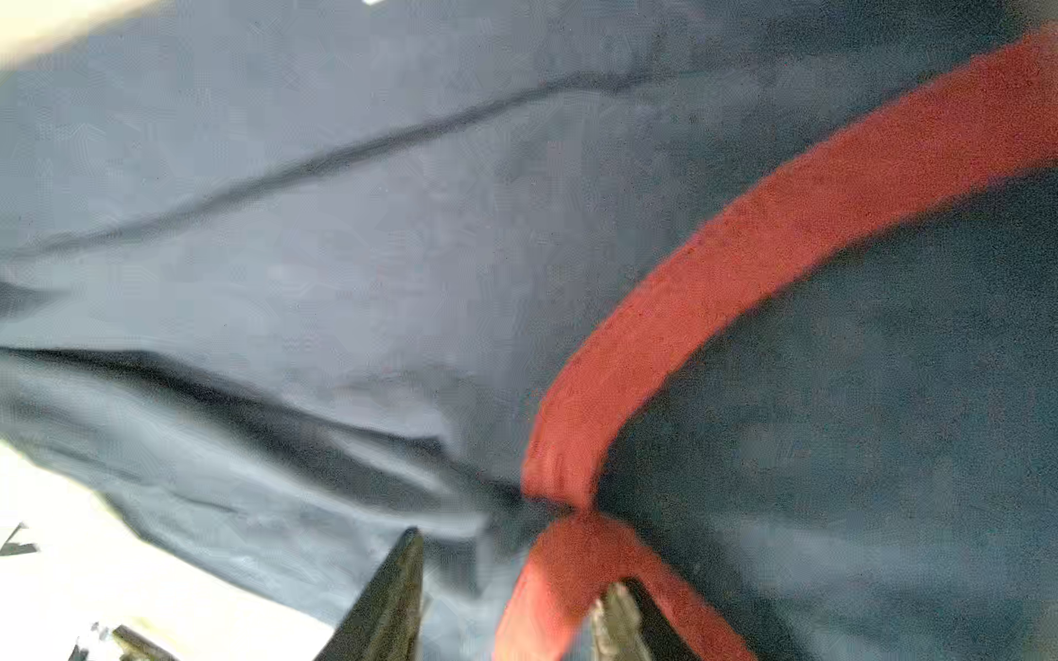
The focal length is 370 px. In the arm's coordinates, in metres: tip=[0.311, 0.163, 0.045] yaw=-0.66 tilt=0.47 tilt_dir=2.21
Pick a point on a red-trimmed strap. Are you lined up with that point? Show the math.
Red-trimmed strap: at (835, 202)
Spot straight below the gripper: (536, 490)
Gap right in the picture ≈ 0.055 m
Gap up in the picture ≈ 0.077 m
Picture right, in the arm's axes = (cos(yaw), sin(yaw)) = (cos(-0.66), sin(-0.66)) = (0.790, -0.613)
Picture up, in the arm's axes = (-sin(yaw), cos(yaw)) = (0.613, 0.790)
Move = gap right × picture right + gap up × picture up = 0.055 × (0.790, -0.613) + 0.077 × (0.613, 0.790) = (0.091, 0.027) m
Goal = tip + move = (0.311, 0.163) + (0.091, 0.027) = (0.402, 0.190) m
Distance to move = √(0.091² + 0.027²) = 0.095 m
Lined up (within 0.02 m)? 0.095 ≥ 0.02, so no
